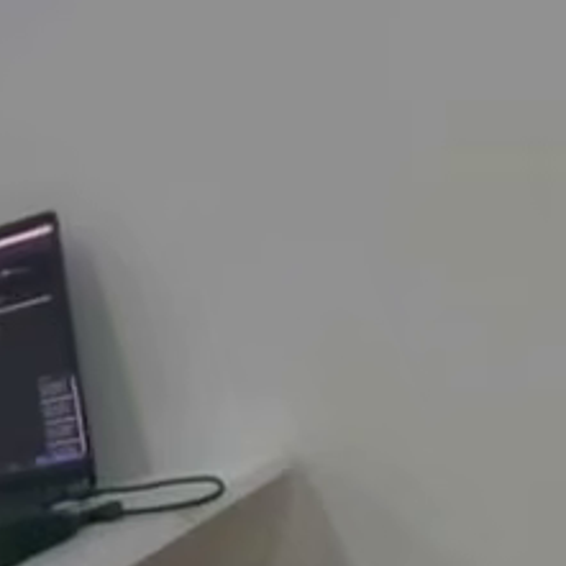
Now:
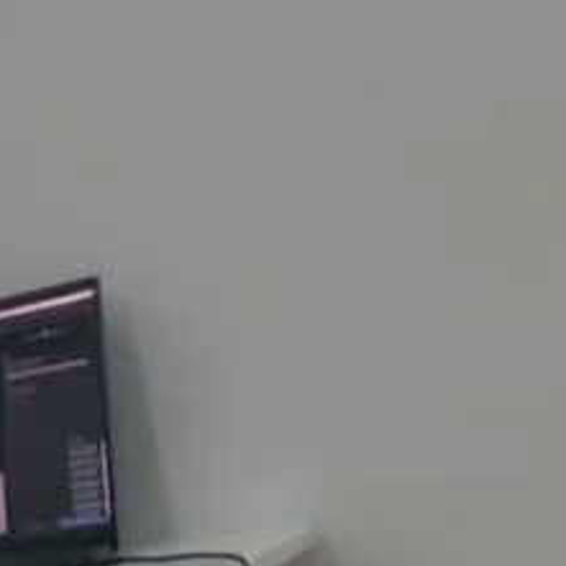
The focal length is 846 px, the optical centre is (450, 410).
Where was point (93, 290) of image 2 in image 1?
[51, 225]
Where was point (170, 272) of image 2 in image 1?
[128, 203]
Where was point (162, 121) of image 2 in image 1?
[108, 46]
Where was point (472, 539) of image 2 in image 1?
[447, 452]
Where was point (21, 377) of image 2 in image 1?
out of view
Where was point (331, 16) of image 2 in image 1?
out of view
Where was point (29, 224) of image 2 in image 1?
out of view
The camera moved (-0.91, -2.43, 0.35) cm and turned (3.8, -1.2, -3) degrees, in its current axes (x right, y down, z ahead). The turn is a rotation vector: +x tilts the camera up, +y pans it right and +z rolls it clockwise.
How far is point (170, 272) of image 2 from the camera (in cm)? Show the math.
In image 1: (128, 203)
Lens distortion: small
Corrected for the turn = (128, 203) rotated by (-3.8, 1.2, 3) degrees = (162, 247)
Parallax in y = 247 - 272 = -25 px
Pixels from centre = 247 - 410 = -163 px
Depth = (focal length × move down - pixels from centre × move ahead) / parallax = (846 × (-2.43) - (-163) × 0.35) / (-25) = (-2055.78 - (-57.05)) / (-25) = -1998.73 / (-25) = 79.9 cm
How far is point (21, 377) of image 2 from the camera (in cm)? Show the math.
In image 1: out of view, so can't triangulate
Depth by eye ≈ 80.9 cm
